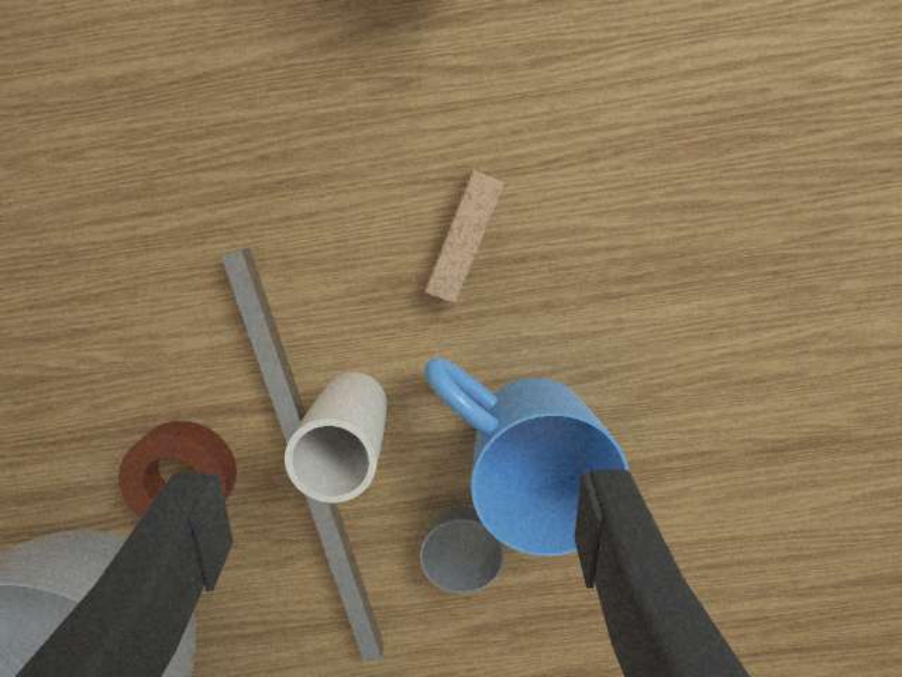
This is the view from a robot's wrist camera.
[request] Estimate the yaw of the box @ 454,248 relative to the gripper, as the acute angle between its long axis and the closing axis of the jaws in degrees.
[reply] 68
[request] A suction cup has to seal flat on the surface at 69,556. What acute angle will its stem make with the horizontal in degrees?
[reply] 8
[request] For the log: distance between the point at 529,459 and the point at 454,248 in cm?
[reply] 12.8
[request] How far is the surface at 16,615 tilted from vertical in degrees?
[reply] 90
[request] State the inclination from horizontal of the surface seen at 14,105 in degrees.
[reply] 0
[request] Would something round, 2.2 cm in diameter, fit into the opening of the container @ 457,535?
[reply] yes
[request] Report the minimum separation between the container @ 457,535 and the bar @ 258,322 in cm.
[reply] 4.2
